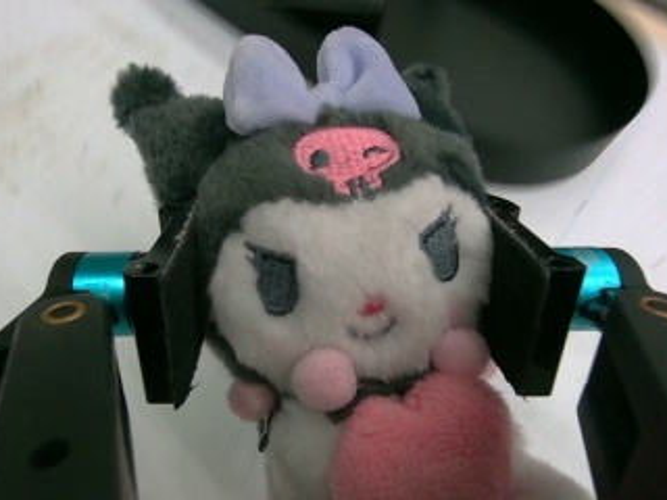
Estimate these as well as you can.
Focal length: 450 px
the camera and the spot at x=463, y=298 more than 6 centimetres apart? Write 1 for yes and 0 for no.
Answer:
1
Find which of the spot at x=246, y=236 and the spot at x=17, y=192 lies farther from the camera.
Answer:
the spot at x=17, y=192
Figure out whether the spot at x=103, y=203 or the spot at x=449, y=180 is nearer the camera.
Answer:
the spot at x=449, y=180
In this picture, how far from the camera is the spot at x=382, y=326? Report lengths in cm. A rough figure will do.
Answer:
about 8 centimetres
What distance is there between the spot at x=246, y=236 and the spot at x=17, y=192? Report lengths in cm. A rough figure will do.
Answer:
about 15 centimetres
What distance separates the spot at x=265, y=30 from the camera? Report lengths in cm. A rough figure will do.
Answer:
about 23 centimetres
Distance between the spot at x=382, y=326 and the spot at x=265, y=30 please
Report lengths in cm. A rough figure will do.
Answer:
about 20 centimetres
